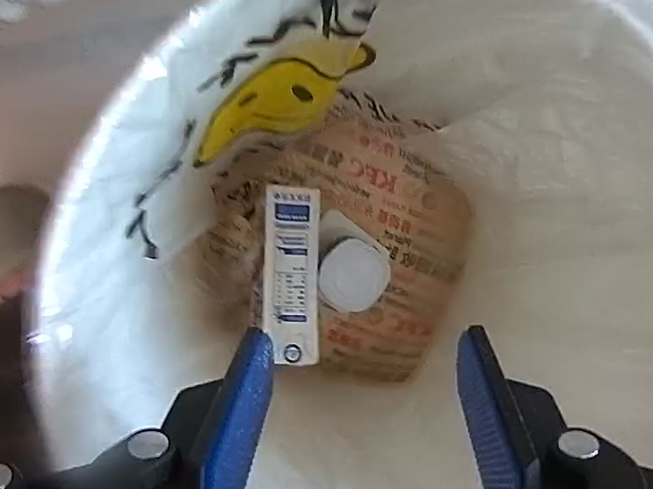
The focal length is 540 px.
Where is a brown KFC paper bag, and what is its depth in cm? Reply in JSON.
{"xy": [409, 190], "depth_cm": 41.5}
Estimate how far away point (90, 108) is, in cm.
37.4
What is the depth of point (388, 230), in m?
0.414
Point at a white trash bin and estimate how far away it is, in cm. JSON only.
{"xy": [584, 173], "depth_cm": 23.5}
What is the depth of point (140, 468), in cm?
7.0
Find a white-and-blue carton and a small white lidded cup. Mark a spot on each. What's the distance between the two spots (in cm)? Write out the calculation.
White-and-blue carton: at (292, 278), depth ≈ 35.3 cm
Small white lidded cup: at (353, 280), depth ≈ 36.0 cm
Gap in the image plane ≈ 4.1 cm
Depth gap = 36.0 - 35.3 = 0.7 cm
Distance = sqrt(gap in the image plane^2 + depth gap^2) = sqrt(4.1^2 + 0.7^2) = 4.2 cm
